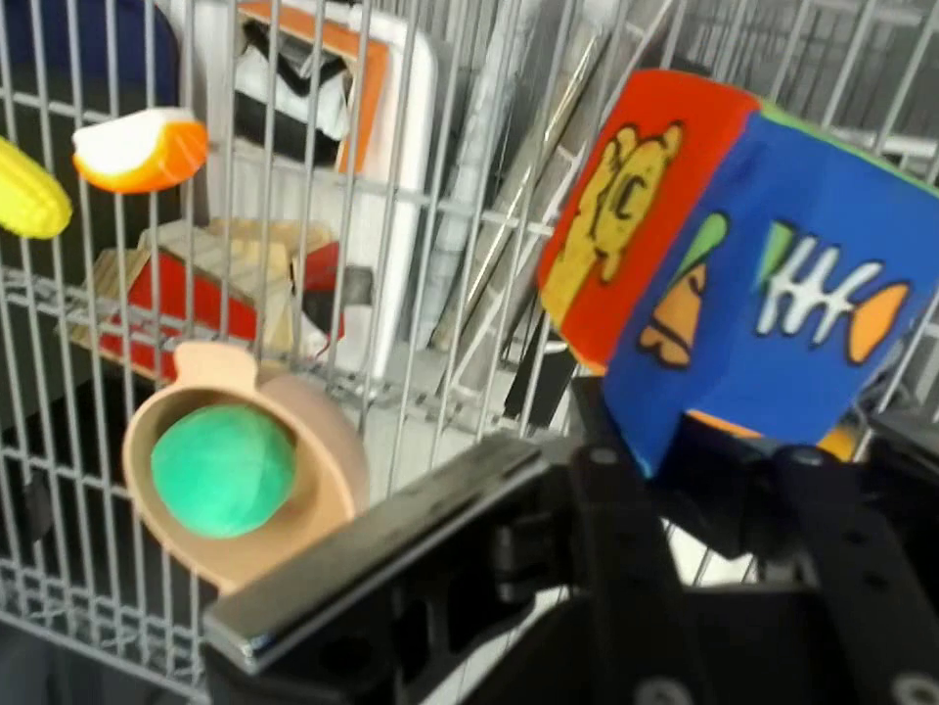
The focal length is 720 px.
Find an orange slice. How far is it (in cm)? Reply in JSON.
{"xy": [140, 153], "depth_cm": 30.3}
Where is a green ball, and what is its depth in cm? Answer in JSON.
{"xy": [223, 453], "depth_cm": 32.1}
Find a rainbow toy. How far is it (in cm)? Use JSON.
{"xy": [749, 256], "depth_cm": 13.6}
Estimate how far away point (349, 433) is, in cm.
32.4
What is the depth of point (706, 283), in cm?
14.0
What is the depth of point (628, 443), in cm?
14.3
